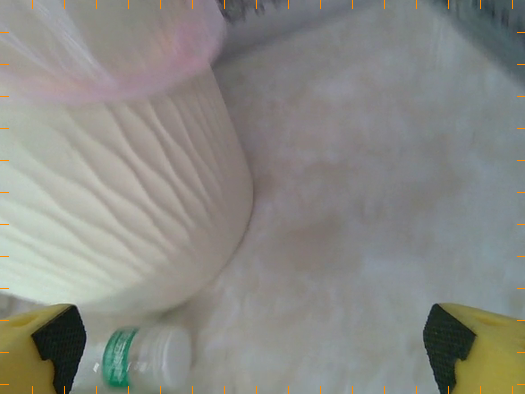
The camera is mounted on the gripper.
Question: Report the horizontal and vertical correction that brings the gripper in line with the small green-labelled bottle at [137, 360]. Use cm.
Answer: left 7.6 centimeters; down 12.8 centimeters

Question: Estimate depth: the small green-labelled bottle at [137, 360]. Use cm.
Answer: 22.8 centimeters

